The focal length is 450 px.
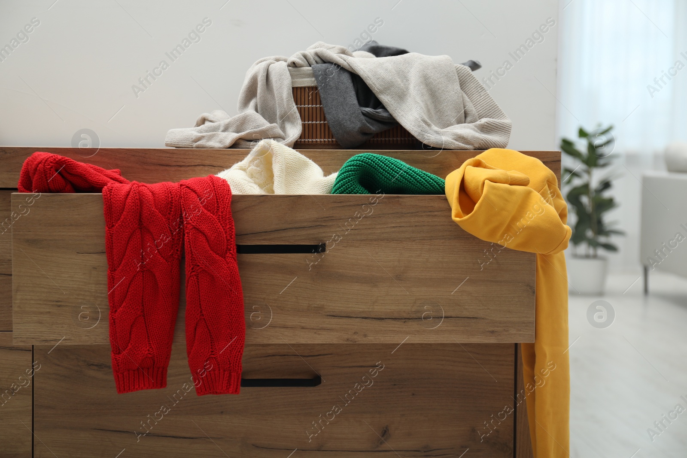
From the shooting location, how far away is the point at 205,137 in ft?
2.93

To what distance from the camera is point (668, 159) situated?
83.8 inches

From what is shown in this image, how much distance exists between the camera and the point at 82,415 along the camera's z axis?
0.81 metres

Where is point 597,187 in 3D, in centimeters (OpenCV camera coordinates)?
(139, -23, 246)

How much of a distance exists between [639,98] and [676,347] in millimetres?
1630

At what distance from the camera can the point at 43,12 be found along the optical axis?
121 cm

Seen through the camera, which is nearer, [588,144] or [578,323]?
[578,323]

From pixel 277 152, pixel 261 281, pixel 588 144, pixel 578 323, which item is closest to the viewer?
pixel 261 281

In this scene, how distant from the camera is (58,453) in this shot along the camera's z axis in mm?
818

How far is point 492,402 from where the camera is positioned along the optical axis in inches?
32.5

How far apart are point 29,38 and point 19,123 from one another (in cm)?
23

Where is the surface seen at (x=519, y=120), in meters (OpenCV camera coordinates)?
(0.49, -0.30, 1.23)

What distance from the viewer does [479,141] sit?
2.88 ft

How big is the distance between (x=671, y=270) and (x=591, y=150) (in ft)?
2.33

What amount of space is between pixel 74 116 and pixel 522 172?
117 centimetres

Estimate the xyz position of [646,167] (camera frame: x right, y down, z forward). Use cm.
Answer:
(179, -36, 264)

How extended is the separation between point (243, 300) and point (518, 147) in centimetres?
93

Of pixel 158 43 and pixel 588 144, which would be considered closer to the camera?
pixel 158 43

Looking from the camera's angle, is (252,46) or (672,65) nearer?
(252,46)

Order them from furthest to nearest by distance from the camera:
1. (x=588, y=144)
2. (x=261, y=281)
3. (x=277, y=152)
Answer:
(x=588, y=144) > (x=277, y=152) > (x=261, y=281)

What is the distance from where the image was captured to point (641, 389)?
4.32 feet

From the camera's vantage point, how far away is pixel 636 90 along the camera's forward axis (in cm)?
258

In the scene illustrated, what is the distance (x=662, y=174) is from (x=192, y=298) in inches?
96.2
